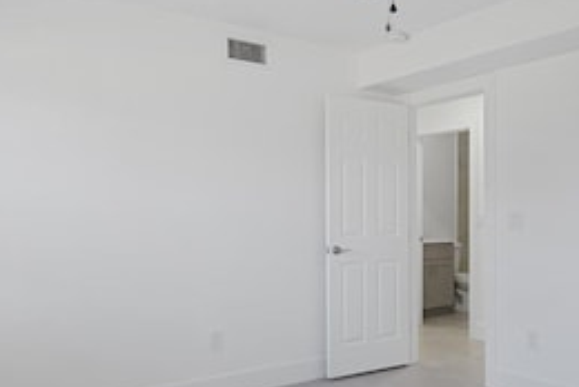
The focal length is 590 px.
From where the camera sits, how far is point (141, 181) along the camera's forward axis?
3.78 meters

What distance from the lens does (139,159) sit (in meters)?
3.78

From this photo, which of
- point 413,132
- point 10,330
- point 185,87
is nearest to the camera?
point 10,330

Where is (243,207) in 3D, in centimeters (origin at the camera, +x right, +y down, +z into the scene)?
(-30, 11, 419)

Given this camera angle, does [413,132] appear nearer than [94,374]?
No

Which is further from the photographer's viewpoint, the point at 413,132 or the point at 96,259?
the point at 413,132

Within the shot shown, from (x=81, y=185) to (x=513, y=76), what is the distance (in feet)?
9.50

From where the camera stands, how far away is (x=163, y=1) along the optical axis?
3753 mm

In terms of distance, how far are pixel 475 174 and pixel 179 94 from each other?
347cm

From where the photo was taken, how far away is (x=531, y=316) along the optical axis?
386cm

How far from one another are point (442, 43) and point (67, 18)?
7.73 feet

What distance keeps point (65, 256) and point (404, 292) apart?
2632 mm

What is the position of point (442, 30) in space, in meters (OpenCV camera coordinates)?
(1.06, -1.11, 4.02)

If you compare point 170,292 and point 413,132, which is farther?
point 413,132

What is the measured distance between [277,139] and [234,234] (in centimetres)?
77

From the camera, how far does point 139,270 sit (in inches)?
148

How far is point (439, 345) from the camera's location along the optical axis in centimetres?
550

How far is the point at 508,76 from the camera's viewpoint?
4.06 meters

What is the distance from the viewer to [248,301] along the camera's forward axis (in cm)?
418

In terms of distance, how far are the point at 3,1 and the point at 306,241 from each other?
2.44 m

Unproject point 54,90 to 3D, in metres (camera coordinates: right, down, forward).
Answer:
(-1.31, -0.58, 3.51)

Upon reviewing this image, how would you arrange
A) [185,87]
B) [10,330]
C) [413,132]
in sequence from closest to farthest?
[10,330]
[185,87]
[413,132]

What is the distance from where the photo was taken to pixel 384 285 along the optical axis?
4.71 m
